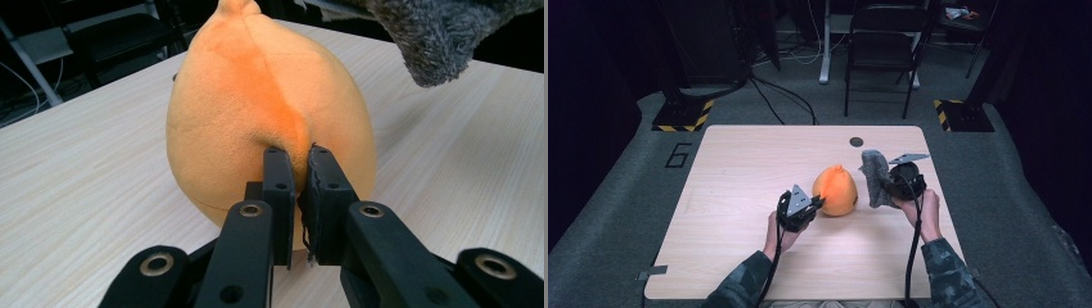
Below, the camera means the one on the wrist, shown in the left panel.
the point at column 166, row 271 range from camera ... 0.05 m.
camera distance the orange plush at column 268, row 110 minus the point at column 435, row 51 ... -0.07 m.
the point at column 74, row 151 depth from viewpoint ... 0.29 m.
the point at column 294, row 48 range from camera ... 0.11 m.
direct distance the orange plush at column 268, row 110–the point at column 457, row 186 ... 0.19 m.
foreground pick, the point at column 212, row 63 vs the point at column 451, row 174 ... The point at column 212, row 63.
